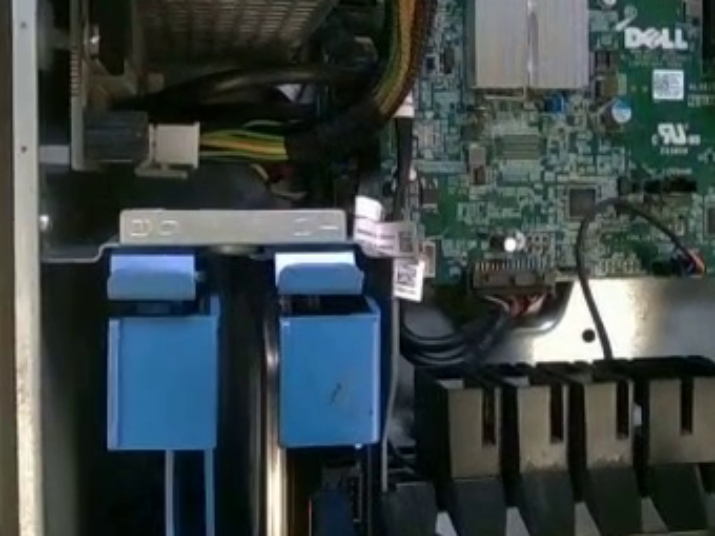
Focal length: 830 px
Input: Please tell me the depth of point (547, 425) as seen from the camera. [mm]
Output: Close to 244mm.
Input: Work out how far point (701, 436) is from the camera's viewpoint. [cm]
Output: About 25.3cm from the camera.
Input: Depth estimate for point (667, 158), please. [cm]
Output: Its depth is about 32.3cm.
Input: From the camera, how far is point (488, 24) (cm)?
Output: It's 29.3cm away.
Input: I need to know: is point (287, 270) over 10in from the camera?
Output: nope
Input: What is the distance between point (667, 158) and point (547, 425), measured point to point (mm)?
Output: ~134mm
